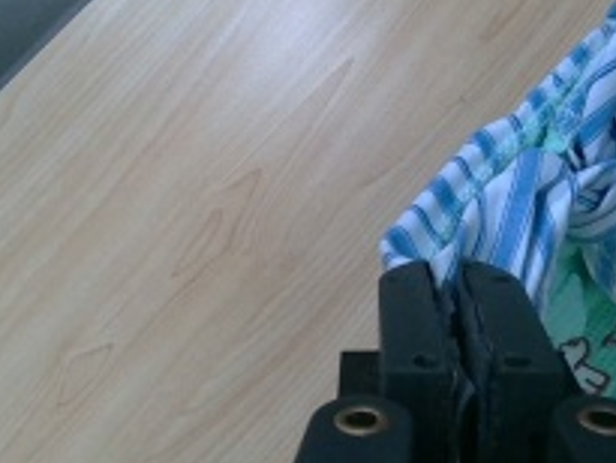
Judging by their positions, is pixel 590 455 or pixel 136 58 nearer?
pixel 590 455

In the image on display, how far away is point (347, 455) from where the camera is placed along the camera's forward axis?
6.4cm

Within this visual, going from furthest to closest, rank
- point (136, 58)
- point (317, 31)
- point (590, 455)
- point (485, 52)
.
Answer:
point (136, 58) > point (317, 31) > point (485, 52) > point (590, 455)

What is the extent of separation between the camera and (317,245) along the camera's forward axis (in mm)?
270

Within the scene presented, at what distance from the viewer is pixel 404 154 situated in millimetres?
279

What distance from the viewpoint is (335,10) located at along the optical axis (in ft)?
1.118

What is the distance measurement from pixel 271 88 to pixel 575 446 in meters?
0.283

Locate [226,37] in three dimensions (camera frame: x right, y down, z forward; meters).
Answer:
(-0.041, -0.101, 0.357)

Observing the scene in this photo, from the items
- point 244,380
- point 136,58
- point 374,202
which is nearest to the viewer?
point 244,380

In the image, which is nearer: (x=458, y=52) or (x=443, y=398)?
(x=443, y=398)

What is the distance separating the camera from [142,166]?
1.076ft

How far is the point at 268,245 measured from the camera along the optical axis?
27.9 cm

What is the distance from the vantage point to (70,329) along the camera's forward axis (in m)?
0.291

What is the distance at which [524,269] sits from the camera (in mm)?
97

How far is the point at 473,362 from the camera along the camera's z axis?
8.4cm

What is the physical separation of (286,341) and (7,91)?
0.247 meters

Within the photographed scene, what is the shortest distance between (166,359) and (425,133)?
0.143 meters

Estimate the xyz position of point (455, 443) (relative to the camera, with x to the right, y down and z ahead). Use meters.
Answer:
(0.018, 0.026, 0.077)

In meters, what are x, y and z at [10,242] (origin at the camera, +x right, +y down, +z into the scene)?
(-0.142, 0.006, 0.331)

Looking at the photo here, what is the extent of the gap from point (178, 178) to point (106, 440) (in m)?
0.122

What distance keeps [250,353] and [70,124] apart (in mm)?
180

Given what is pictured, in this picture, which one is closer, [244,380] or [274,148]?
[244,380]
